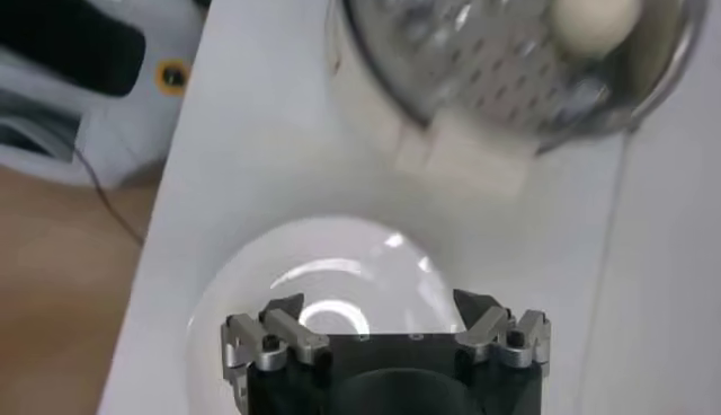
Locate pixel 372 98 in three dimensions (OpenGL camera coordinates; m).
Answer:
(0.008, 0.101, -0.324)

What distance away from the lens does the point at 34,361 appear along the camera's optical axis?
1.025 meters

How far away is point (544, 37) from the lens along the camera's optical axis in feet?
1.121

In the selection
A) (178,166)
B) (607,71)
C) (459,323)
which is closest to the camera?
(607,71)

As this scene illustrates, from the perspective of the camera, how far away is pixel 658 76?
0.303 metres

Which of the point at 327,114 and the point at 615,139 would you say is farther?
the point at 615,139

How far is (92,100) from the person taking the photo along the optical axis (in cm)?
81.9

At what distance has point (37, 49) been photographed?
29.47 inches

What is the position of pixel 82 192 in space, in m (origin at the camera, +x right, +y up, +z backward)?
(-0.806, 0.063, -1.055)

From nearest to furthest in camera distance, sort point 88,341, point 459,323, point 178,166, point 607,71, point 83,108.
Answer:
point 607,71 → point 178,166 → point 459,323 → point 83,108 → point 88,341

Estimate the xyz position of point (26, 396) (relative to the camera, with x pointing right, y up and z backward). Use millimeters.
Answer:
(-930, -501, -1018)

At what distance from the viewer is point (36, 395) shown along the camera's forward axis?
1024mm

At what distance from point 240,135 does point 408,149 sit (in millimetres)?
207

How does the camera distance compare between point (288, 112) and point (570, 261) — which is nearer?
point (288, 112)

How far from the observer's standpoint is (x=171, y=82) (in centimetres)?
85.8

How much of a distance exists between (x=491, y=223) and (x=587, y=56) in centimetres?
21.8

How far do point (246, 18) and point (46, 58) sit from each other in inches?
24.71

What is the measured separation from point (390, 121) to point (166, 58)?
2.497 feet

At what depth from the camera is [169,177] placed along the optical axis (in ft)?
1.311

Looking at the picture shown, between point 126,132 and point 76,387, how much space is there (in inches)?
29.90

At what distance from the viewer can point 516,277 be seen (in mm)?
495

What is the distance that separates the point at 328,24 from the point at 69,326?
1.136 meters

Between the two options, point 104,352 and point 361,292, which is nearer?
point 361,292
